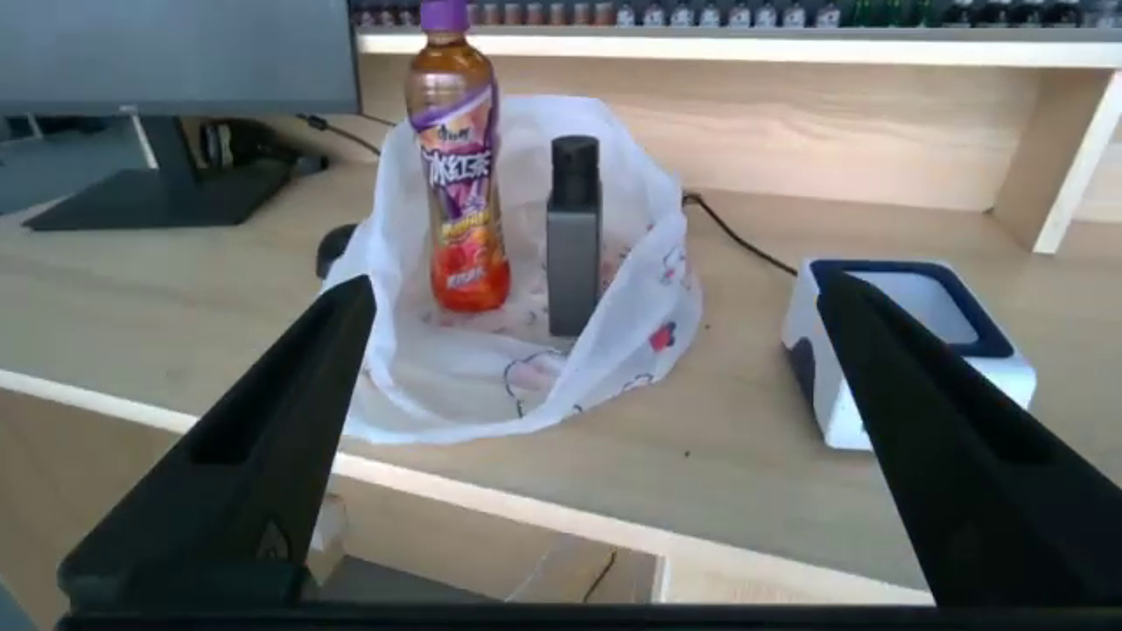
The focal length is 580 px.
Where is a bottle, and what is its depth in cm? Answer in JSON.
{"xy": [449, 81], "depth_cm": 38.8}
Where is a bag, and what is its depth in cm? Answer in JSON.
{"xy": [474, 370], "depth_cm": 40.0}
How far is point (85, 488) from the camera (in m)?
0.773
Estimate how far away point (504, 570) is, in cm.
126.4
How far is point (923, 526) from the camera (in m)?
0.090
